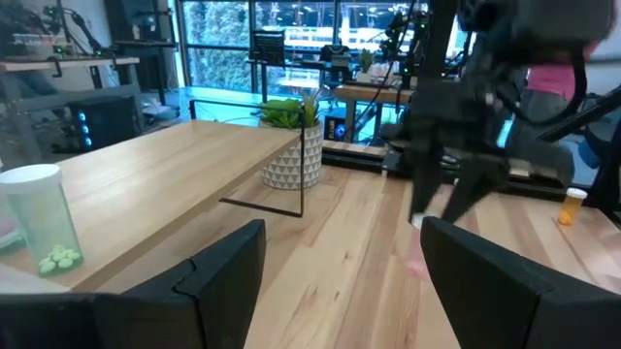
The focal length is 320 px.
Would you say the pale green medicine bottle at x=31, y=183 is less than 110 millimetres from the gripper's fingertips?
no
